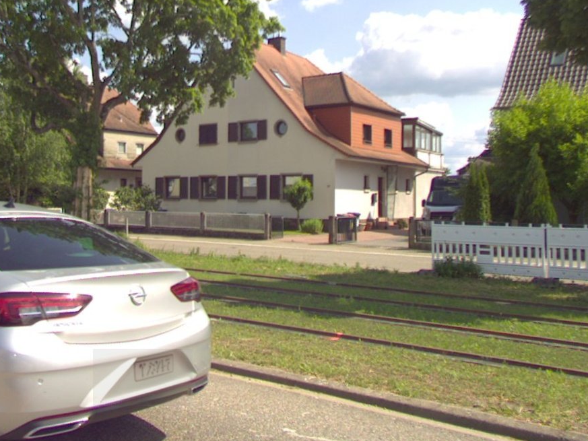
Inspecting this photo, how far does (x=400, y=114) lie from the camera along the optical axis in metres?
38.5

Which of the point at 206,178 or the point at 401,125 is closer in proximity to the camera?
the point at 206,178

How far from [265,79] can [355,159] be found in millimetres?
6204

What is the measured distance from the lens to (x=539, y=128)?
26.7 m

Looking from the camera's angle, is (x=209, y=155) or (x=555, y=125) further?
(x=209, y=155)

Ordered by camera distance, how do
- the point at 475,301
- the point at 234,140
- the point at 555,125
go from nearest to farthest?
the point at 475,301
the point at 555,125
the point at 234,140

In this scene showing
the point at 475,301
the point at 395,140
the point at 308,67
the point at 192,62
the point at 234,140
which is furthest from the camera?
the point at 308,67

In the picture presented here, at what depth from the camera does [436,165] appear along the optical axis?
42.9 m

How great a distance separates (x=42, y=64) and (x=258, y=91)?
1327 centimetres

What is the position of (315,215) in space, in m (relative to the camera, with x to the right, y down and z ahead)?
(0.93, -0.24, 32.60)

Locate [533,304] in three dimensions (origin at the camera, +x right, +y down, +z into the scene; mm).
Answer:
(3616, 1241, 11447)

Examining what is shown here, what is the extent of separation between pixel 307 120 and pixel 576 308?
23.8 m

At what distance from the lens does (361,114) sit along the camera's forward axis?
1360 inches

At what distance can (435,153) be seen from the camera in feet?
140

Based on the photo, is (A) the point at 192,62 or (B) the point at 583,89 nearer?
(A) the point at 192,62

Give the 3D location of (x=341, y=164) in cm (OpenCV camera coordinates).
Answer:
(215, -259, 3259)

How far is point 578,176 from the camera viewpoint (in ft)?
85.1

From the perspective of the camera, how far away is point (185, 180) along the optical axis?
3673 cm

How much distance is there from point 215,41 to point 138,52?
102 inches

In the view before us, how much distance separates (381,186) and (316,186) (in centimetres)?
547

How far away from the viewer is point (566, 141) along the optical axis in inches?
1044

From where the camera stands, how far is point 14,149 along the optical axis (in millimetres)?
35249

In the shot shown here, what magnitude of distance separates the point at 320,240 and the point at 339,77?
11.8 metres
